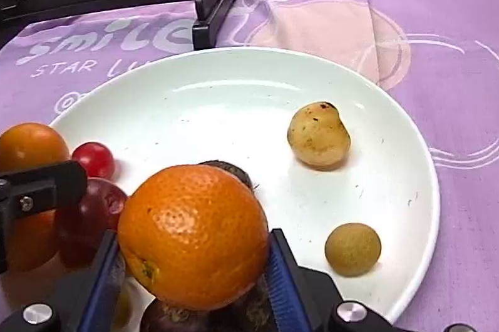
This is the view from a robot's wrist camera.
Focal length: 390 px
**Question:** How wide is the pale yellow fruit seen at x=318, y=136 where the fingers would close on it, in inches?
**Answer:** 1.3 inches

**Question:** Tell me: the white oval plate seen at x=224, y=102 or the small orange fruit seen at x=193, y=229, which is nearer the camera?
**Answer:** the small orange fruit

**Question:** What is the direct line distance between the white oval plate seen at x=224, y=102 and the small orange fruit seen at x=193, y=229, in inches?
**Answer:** 7.7 inches

